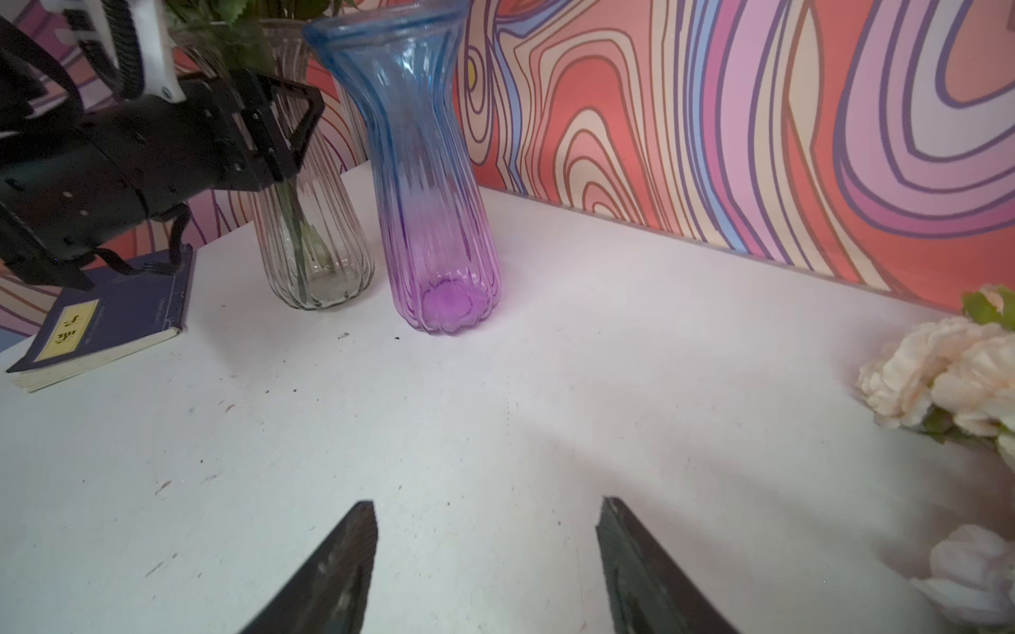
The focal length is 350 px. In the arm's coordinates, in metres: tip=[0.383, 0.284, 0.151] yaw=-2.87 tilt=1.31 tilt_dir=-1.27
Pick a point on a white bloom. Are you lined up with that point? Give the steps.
White bloom: at (896, 379)
Where the gripper would land if lowered vertically: (509, 627)
Gap right in the picture ≈ 0.245 m
Gap up in the picture ≈ 0.098 m
Picture right, in the arm's axes = (cos(yaw), sin(yaw)) = (cos(-2.87), sin(-2.87)) = (-0.963, -0.268)
Picture up, in the arm's axes = (-sin(yaw), cos(yaw)) = (0.268, -0.963)
Move = gap right × picture right + gap up × picture up = 0.245 × (-0.963, -0.268) + 0.098 × (0.268, -0.963) = (-0.210, -0.160) m
Goal = tip + move = (0.383, 0.284) + (-0.210, -0.160) = (0.173, 0.124) m
Length of the move = √((-0.210)² + (-0.160)²) = 0.264 m
Lined up (within 0.02 m)? 0.264 ≥ 0.02, so no
